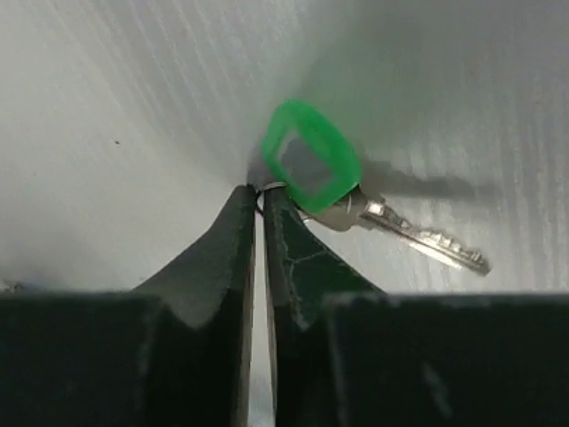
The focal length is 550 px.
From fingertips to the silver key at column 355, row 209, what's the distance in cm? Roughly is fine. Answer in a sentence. Right now, the silver key at column 355, row 209 is 3cm from the gripper tips.
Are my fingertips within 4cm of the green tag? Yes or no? yes
